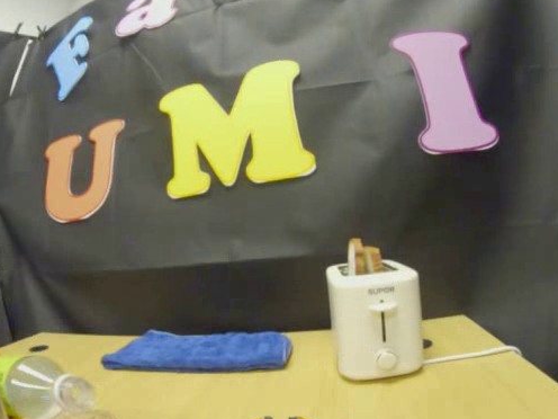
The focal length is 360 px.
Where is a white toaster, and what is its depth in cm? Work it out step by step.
Position in the image: (376, 313)
Opposite edges: (330, 324), (421, 315)
Apparent size = √((421 - 330)² + (324 - 315)²) = 91 px
Physical size ≈ 12.4 cm
Depth = focal length × physical size / apparent size = 360 × 12.4 / 91 = 49.1 cm
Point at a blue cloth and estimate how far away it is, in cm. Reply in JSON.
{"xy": [231, 350], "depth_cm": 60.3}
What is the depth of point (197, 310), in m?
0.770
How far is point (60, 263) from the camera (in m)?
0.870
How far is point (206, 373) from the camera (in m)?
0.558
